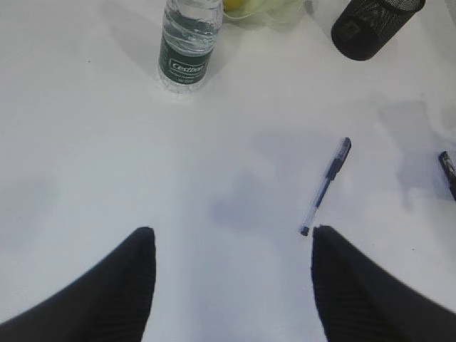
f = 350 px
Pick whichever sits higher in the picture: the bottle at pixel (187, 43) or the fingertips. the bottle at pixel (187, 43)
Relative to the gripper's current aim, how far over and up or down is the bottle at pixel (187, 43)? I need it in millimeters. 45 left and 55 up
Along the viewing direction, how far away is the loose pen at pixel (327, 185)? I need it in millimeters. 440
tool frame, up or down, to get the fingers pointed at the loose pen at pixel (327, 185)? down
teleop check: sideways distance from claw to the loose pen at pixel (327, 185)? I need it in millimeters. 120 right
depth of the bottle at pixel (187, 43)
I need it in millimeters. 352
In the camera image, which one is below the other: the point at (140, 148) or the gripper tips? the gripper tips
